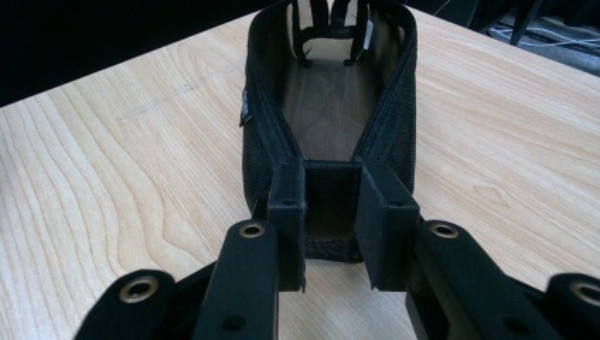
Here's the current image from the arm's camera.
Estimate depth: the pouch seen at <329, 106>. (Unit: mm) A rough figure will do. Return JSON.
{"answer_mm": 244}
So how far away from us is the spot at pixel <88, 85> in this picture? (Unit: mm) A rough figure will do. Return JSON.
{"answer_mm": 269}
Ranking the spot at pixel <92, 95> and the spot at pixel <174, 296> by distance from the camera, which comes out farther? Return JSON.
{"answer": "spot at pixel <92, 95>"}
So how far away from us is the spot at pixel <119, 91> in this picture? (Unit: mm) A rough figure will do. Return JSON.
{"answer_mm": 263}
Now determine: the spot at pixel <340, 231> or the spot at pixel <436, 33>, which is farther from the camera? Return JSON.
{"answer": "spot at pixel <436, 33>"}
